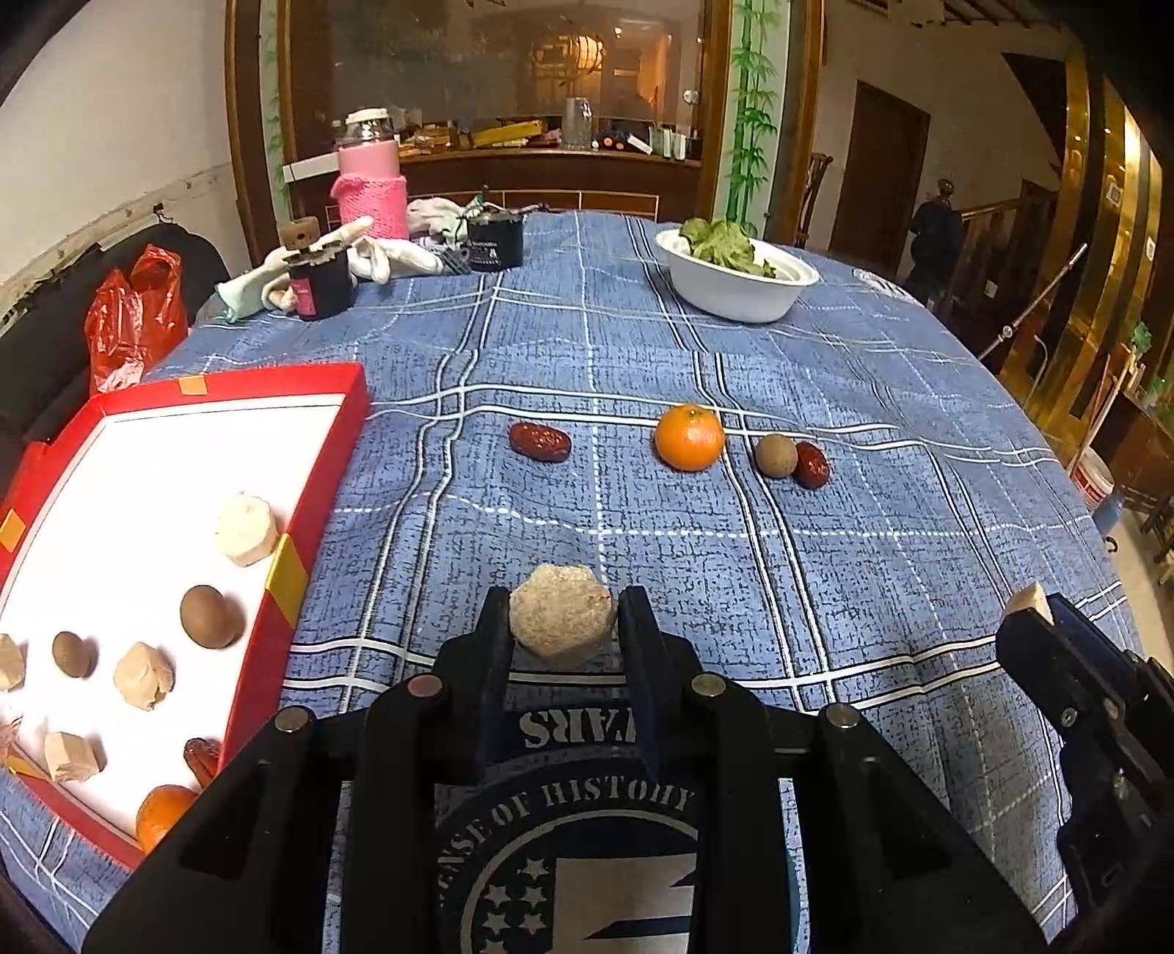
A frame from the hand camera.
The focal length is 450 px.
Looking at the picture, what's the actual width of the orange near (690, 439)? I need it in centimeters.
3.3 centimeters.
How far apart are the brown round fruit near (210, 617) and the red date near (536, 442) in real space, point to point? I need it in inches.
6.3 inches.
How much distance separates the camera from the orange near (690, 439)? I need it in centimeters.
20.3 centimeters.
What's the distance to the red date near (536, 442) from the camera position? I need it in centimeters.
20.9 centimeters.
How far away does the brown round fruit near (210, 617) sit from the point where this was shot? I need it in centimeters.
12.2 centimeters.
